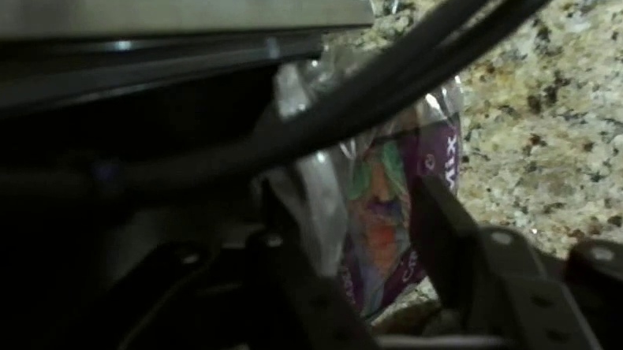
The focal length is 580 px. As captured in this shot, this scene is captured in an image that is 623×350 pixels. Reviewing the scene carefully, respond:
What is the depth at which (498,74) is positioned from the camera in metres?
0.29

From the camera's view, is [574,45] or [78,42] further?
[574,45]

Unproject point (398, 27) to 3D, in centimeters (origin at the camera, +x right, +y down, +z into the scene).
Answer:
(4.3, -7.4, 29.3)

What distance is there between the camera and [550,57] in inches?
10.97

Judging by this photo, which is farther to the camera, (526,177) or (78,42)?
(526,177)

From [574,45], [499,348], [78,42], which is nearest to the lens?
[78,42]

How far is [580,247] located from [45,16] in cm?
11.4

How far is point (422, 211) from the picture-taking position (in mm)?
165

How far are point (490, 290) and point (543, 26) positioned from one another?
7.90 inches

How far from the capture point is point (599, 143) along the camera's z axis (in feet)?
0.93

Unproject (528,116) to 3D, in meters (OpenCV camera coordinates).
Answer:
(0.102, -0.028, 0.288)

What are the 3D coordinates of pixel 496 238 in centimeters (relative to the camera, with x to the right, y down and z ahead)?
(4.0, 1.4, 13.2)

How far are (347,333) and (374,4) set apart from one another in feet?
0.76

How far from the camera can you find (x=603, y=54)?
10.74 inches

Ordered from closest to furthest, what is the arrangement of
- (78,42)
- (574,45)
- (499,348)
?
(78,42) → (499,348) → (574,45)

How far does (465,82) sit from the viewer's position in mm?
291

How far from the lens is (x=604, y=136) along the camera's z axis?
0.923ft

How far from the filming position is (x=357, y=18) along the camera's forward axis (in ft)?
0.77

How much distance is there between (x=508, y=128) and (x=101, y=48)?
0.24 meters

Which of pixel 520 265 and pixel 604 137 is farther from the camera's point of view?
pixel 604 137

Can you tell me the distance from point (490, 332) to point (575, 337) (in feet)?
0.06

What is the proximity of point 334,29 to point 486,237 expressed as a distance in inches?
4.08

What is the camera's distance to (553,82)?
0.923ft
